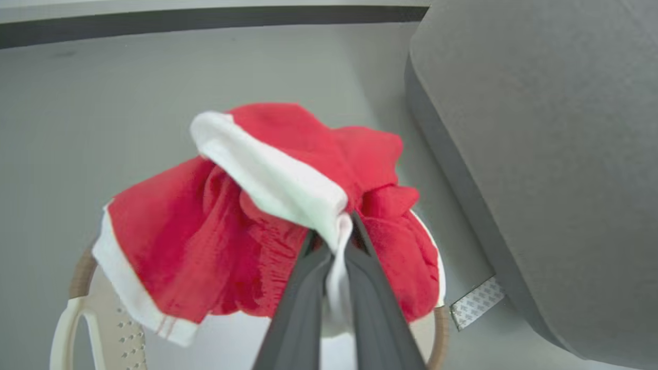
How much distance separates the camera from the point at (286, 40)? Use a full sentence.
The camera is separated from the point at (286, 40) by 532 mm.
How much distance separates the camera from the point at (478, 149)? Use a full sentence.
The camera is separated from the point at (478, 149) by 357 mm.
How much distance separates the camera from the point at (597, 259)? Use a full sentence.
The camera is separated from the point at (597, 259) by 258 mm.
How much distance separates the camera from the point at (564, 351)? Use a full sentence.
The camera is separated from the point at (564, 351) by 430 mm.
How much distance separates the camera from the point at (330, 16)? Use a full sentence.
The camera is separated from the point at (330, 16) by 563 mm.
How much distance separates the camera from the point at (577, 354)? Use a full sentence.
The camera is separated from the point at (577, 354) by 307 mm.
